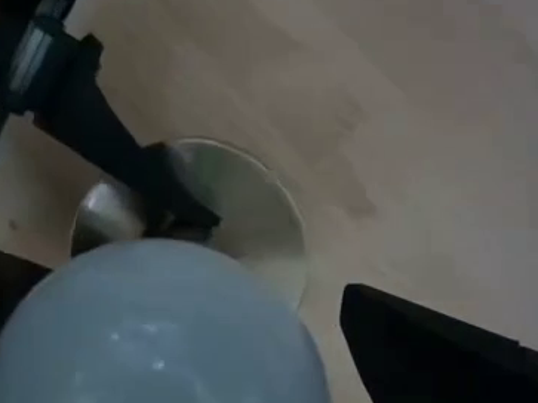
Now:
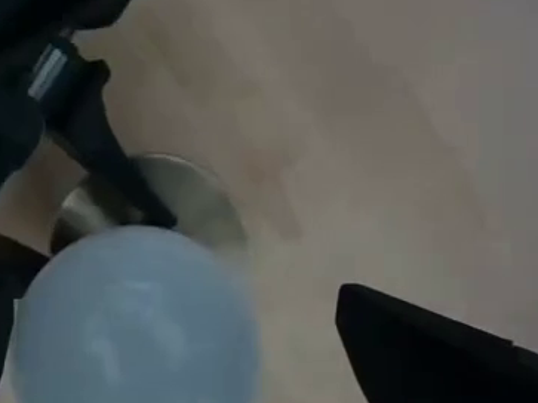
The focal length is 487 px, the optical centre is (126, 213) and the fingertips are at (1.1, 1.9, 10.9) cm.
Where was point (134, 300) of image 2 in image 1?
[148, 343]
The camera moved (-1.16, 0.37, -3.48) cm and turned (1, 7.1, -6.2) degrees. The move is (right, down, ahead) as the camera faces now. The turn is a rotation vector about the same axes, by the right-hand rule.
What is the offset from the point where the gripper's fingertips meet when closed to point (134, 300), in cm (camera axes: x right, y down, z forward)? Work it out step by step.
In image 1: (148, 343)
Lens distortion: small
Corrected for the turn = (148, 343) rotated by (-1, -7.1, 6.2) degrees = (73, 351)
Parallax in x = 73 - 134 = -61 px
Pixels from centre = 73 - 126 = -53 px
Depth = (focal length * move right - pixels from centre * move ahead) / parallax = (487 * (-1.16) - (-53) * (-3.48)) / (-61) = (-564.92 - 184.44) / (-61) = -749.36 / (-61) = 12.3 cm
Right of the camera = (x - centre x) * depth / focal length = (134 - 126) * 12.3 / 487 = 0.2 cm
Down from the camera = (y - centre y) * depth / focal length = (300 - 213) * 12.3 / 487 = 2.2 cm
Offset = (right, down, depth) - fingertips = (0.2, 2.2, 12.3) - (1.1, 1.9, 10.9) = (-0.9, 0.3, 1.4) cm
If I closed now, would that point be between the fingertips? maybe
